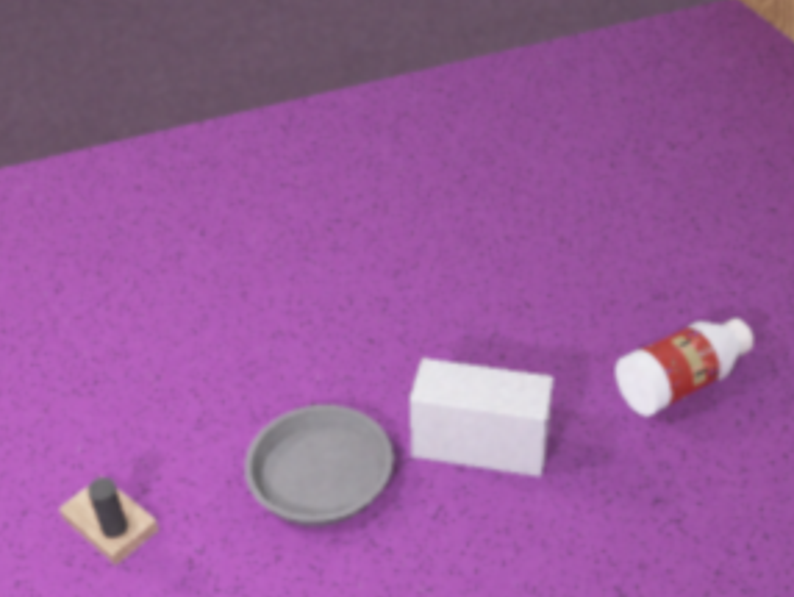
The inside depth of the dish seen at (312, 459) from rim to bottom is 1.5 centimetres.
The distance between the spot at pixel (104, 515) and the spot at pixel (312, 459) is 17.8 centimetres.
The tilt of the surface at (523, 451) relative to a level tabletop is 90 degrees.
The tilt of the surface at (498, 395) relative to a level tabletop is 0 degrees.
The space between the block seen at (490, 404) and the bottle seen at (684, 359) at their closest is 8.1 centimetres.
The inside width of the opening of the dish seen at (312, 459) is 11.2 centimetres.
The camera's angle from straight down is 47 degrees.
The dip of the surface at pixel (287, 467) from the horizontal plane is 0 degrees.
